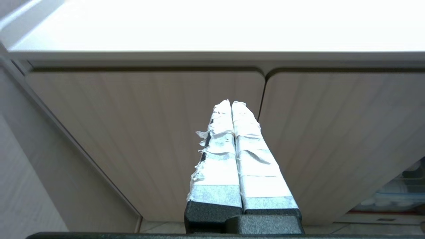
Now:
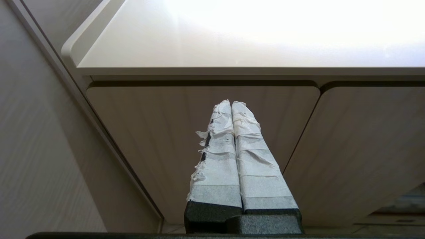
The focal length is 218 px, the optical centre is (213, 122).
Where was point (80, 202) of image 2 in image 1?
[30, 194]
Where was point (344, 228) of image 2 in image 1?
[326, 226]
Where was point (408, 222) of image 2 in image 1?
[389, 221]
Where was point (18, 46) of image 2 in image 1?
out of view
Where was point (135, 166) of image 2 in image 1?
[97, 159]
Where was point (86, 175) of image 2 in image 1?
[38, 166]
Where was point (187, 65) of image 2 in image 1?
[121, 49]
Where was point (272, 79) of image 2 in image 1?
[213, 65]
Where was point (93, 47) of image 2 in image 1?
[32, 32]
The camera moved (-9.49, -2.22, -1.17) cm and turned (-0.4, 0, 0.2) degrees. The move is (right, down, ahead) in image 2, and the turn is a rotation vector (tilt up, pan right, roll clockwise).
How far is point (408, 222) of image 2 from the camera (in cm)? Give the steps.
Same point in image 1: (389, 221)
Lens distortion: small
Without the rotation = (389, 221) rotated by (0.4, 0, -0.2) degrees = (389, 219)
Parallax in x = 389 - 408 = -19 px
Pixels from centre = 389 - 213 = 176 px
Depth = (focal length · move right - pixels from centre · move ahead) / parallax = (218 · (-9.49) - 176 · (-1.17)) / (-19) = (-2068.82 - (-205.92)) / (-19) = -1862.9 / (-19) = 98.0 cm
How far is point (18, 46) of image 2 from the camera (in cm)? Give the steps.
Same point in image 1: out of view, so can't triangulate
Depth by eye ≈ 31.2 cm
